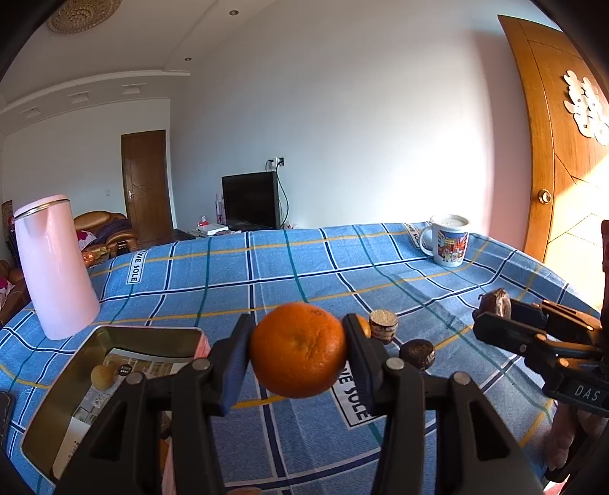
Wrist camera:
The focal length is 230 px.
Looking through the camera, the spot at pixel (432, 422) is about 13.2 centimetres away.
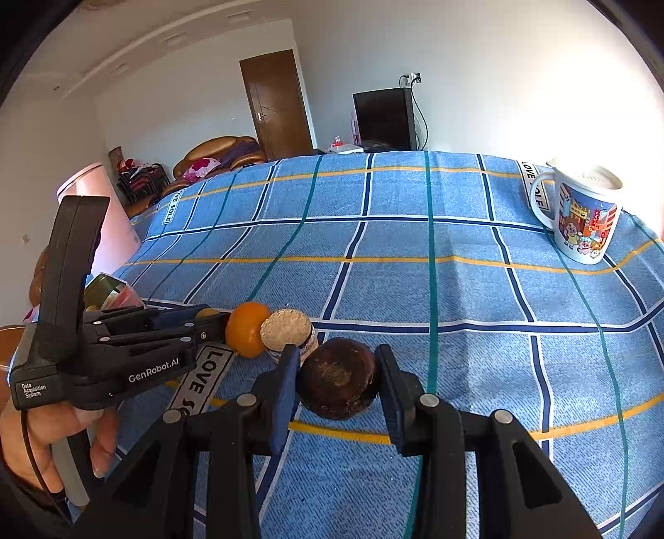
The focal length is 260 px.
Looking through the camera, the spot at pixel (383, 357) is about 10.2 centimetres away.
